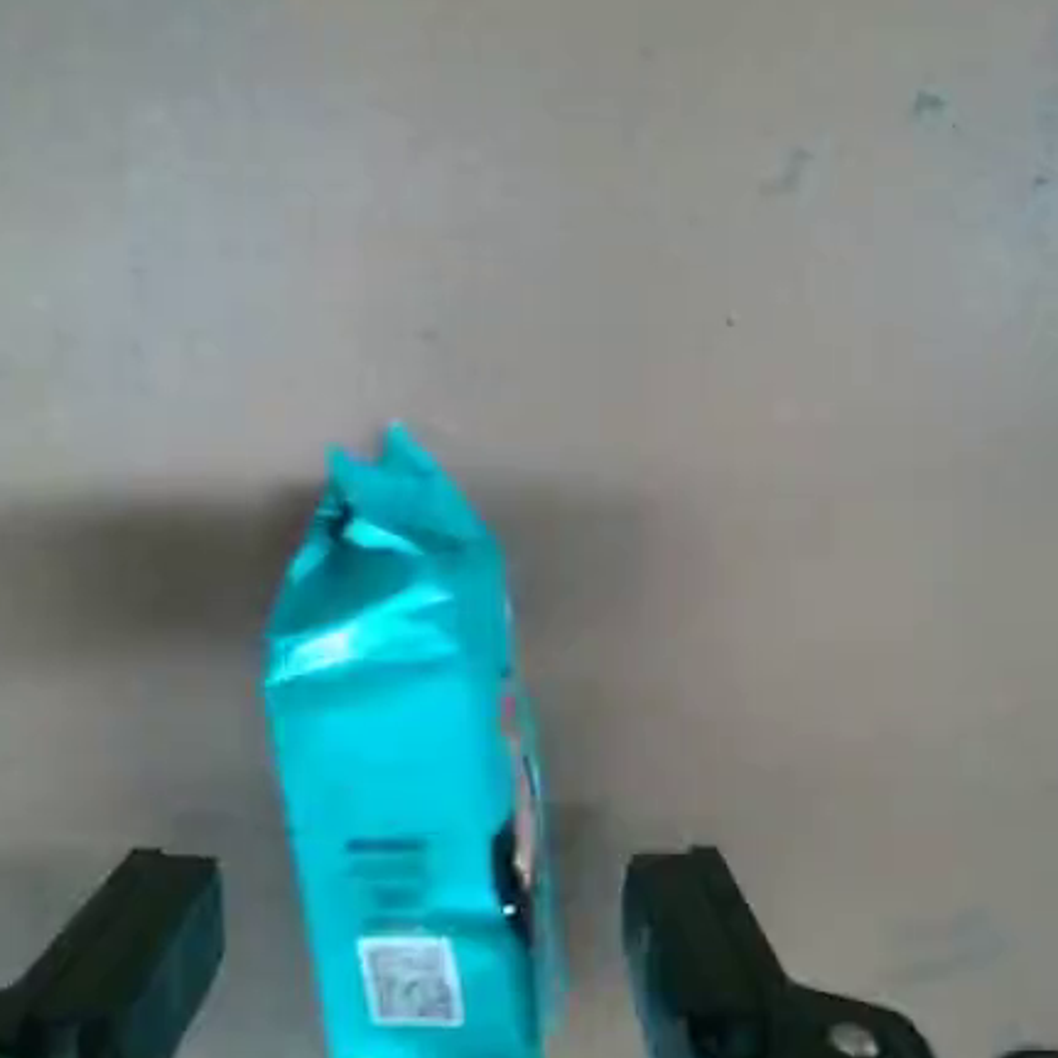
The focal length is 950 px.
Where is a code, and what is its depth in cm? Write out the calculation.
Pixel: (411, 978)
Edge pixels: (364, 981), (460, 981)
Apparent size = 460 - 364 = 96 px
Physical size ≈ 1.5 cm
Distance from the camera = focal length × physical size / apparent size = 950 × 1.5 / 96 = 14.8 cm
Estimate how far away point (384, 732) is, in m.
0.141
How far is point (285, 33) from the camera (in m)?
0.161
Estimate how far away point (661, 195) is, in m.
0.181
